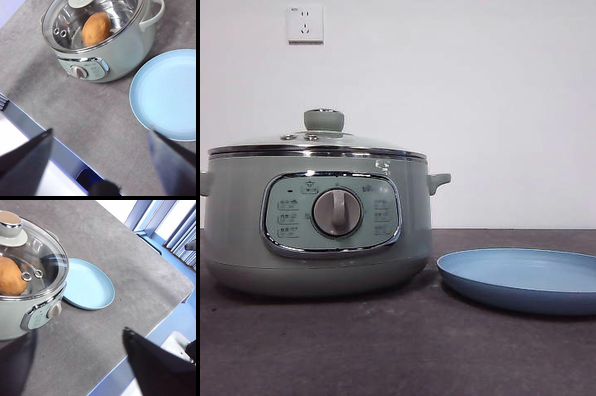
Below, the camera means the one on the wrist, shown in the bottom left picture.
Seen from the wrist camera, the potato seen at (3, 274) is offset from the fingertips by 5.5 inches left.
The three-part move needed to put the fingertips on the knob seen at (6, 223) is 4.4 inches left, 2.9 inches up and 7.8 inches forward.
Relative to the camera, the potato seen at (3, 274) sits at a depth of 13.7 inches.
